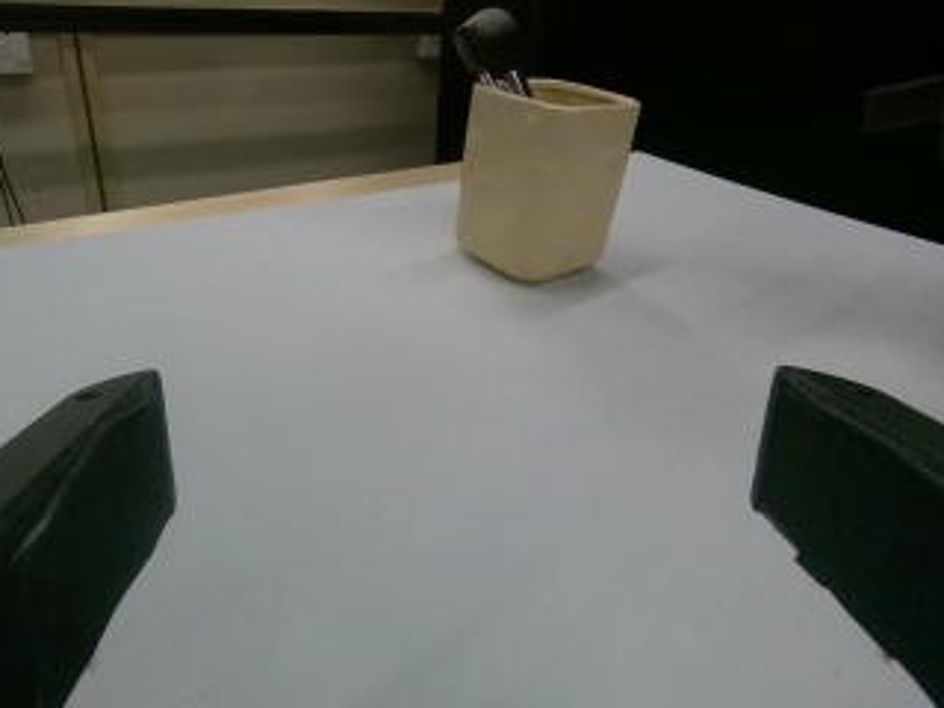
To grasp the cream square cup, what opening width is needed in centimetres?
9.6
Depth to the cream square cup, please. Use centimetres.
35.4
